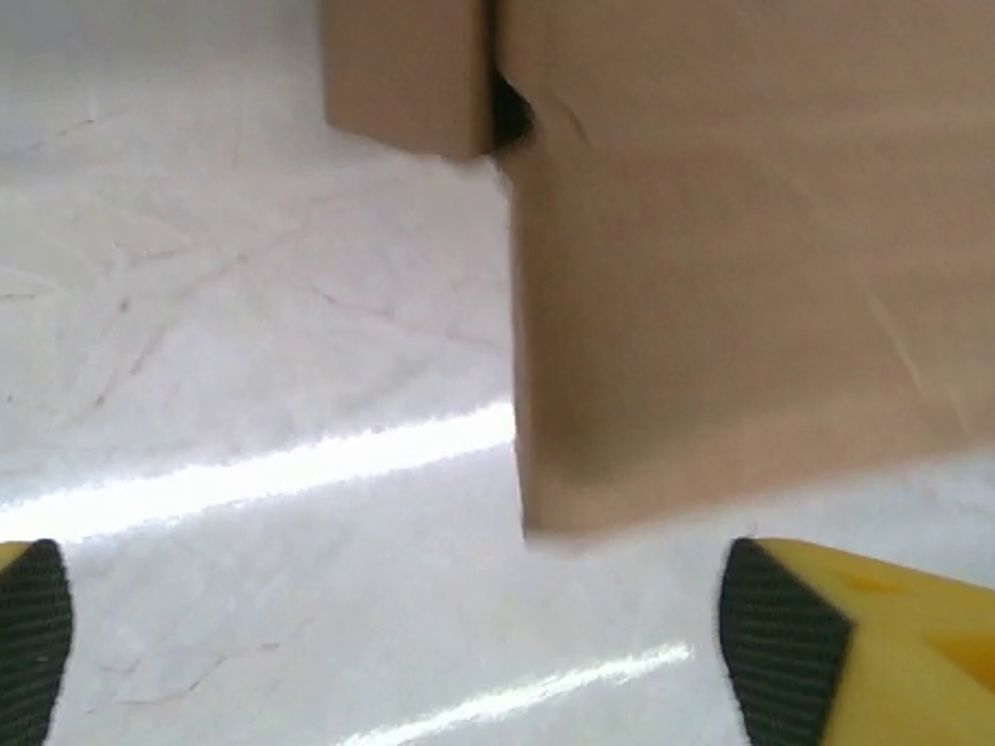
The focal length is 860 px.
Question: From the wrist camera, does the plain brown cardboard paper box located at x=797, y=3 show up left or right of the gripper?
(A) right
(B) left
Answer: (A) right

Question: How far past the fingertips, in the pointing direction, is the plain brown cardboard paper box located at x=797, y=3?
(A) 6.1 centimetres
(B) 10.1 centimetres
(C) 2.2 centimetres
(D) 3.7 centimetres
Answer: (D) 3.7 centimetres

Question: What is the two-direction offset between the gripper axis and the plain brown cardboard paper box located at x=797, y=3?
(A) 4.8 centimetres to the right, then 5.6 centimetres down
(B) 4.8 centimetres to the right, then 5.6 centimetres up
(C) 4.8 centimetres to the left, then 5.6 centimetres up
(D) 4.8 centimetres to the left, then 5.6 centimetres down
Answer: (B) 4.8 centimetres to the right, then 5.6 centimetres up

